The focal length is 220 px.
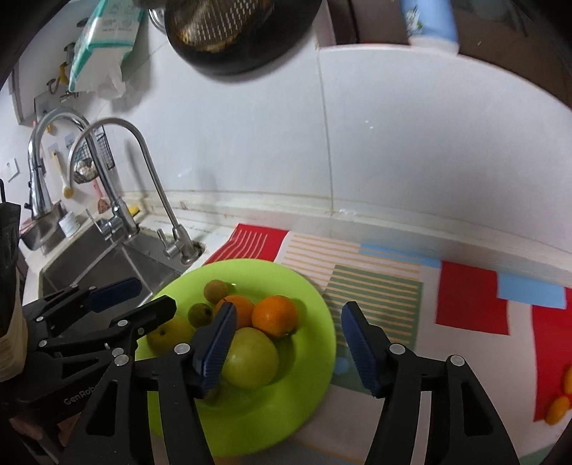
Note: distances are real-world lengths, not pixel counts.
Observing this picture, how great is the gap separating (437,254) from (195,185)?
414 mm

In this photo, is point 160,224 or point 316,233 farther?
point 160,224

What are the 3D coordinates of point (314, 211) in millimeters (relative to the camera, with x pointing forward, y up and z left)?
(291, 47, -34)

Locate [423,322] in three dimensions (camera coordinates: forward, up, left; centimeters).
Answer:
(18.1, -7.6, -13.3)

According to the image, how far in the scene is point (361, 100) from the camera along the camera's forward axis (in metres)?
0.18

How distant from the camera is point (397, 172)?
0.21m

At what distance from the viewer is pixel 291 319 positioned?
17.8 centimetres

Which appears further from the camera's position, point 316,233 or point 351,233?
point 316,233

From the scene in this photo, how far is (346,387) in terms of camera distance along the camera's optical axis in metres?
0.15

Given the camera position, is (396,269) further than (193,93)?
No

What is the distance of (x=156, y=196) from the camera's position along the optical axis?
0.47 m

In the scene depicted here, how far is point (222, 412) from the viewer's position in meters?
0.14

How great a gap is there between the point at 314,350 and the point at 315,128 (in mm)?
228

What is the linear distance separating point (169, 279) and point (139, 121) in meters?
0.35

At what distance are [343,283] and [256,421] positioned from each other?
0.17 meters

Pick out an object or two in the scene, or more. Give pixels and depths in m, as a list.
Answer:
- striped mat (375, 283): 0.228 m

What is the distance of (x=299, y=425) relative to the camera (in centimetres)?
11.7

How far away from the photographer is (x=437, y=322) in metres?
0.18
